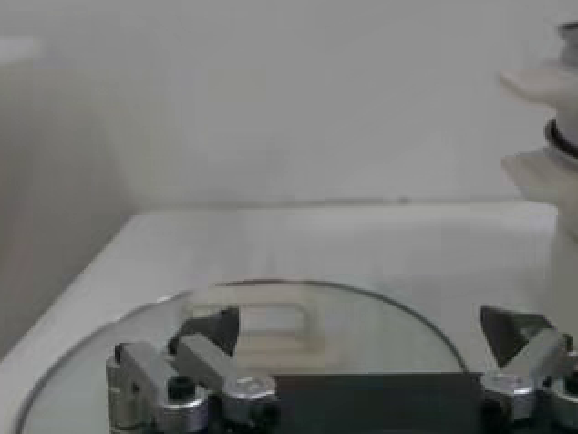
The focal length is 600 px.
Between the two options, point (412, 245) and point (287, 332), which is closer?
point (287, 332)

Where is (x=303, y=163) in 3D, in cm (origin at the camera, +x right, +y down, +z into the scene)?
(1.8, -6.4, 70.7)

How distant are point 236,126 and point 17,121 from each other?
257 mm

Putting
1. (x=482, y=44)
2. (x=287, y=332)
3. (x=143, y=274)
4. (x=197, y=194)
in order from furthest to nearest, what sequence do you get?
(x=197, y=194)
(x=482, y=44)
(x=143, y=274)
(x=287, y=332)

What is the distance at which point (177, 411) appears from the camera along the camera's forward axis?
15.4 centimetres

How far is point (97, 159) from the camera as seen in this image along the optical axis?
725 millimetres

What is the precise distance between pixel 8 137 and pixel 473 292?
1.829 ft

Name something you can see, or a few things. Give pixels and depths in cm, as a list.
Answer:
- cover (290,316): 37.7 cm

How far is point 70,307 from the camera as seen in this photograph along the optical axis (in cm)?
52.5

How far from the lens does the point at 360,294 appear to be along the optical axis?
0.494m

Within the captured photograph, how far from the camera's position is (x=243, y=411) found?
0.154 metres

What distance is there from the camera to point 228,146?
70.7 cm

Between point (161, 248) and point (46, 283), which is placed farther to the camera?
point (46, 283)

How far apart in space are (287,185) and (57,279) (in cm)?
32.3

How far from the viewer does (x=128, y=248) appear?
0.634 m

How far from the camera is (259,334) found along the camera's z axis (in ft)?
1.230

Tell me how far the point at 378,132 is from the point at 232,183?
184 mm

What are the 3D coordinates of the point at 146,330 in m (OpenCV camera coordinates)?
(-0.109, 0.087, 0.476)
